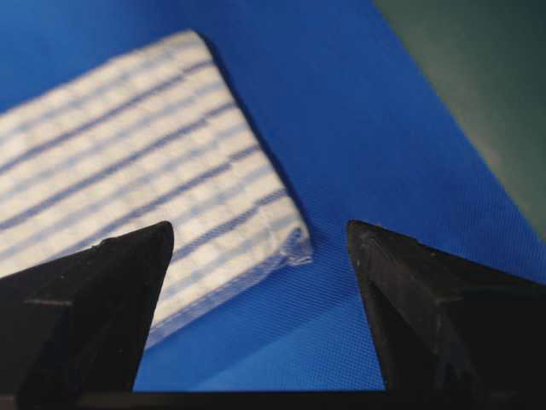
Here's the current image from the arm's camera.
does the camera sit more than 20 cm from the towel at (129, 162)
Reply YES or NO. YES.
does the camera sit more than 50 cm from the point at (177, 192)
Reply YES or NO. NO.
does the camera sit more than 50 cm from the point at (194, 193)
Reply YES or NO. NO.
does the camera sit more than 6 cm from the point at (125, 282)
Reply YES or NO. YES.
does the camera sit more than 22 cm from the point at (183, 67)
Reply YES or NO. YES.
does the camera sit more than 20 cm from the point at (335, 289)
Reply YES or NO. YES.
